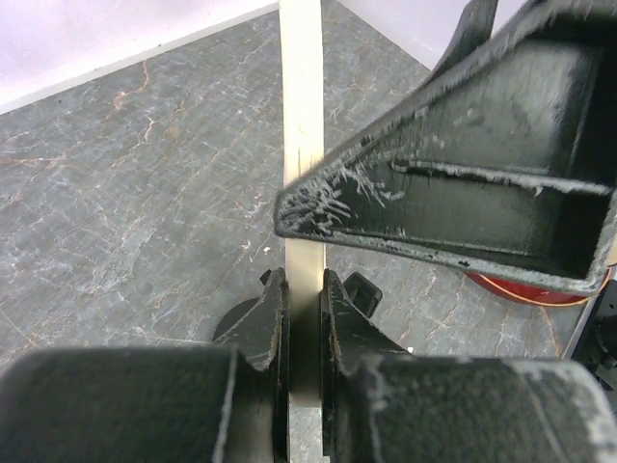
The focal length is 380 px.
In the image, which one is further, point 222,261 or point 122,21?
point 122,21

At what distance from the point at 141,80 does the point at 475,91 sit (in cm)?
56.4

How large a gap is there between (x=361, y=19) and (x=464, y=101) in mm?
765

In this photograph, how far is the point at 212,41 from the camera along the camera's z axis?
0.61 meters

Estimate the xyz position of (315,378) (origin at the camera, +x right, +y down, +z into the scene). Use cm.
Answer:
(0.0, 4.5, 11.6)

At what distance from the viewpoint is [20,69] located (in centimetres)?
47.6

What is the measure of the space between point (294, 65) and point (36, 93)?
0.54 metres

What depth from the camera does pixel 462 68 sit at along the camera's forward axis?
0.09 meters

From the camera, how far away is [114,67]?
1.775 ft

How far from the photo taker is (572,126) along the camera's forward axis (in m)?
0.09

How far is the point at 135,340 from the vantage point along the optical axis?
0.37 m

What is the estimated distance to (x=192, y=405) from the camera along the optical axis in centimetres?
3.5

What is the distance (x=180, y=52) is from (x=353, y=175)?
59.7 centimetres

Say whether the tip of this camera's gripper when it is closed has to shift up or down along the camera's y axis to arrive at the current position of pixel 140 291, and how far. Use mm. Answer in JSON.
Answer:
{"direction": "down", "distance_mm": 44}

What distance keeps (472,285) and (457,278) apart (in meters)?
0.02

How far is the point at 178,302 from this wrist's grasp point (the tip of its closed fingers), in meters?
0.29

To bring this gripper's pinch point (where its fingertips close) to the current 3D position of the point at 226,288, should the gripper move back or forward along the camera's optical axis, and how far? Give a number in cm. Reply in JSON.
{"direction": "forward", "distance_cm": 27.0}

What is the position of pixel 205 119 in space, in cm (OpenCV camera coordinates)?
(-15.3, -16.0, 53.1)

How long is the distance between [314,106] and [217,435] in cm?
9.0

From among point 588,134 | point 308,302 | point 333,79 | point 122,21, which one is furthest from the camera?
point 333,79

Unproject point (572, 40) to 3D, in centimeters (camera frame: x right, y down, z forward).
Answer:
(5.8, -4.3, 8.5)

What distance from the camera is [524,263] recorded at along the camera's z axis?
3.72 inches

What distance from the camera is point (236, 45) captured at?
2.048ft

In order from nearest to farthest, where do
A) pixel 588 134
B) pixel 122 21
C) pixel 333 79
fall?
pixel 588 134
pixel 122 21
pixel 333 79

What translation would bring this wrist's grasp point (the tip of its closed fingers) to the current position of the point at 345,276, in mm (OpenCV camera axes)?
(40, 34, 310)

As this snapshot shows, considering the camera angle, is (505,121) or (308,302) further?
(308,302)

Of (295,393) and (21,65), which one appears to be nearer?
(295,393)
